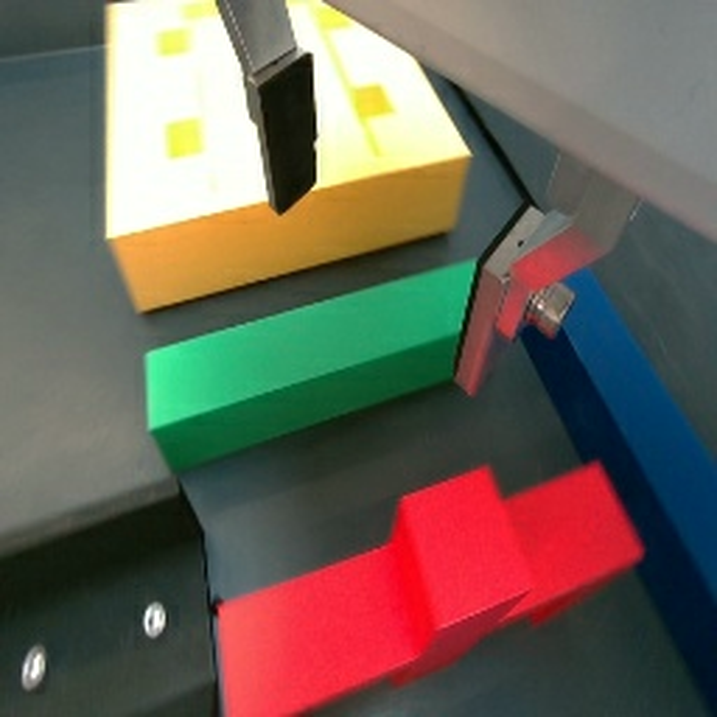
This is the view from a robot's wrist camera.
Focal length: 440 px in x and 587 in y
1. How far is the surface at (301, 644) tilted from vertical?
89°
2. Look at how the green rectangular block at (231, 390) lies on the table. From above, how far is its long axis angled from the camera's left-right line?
18°
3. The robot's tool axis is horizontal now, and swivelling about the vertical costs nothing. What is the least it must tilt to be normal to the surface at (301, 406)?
0°
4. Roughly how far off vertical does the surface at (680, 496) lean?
89°
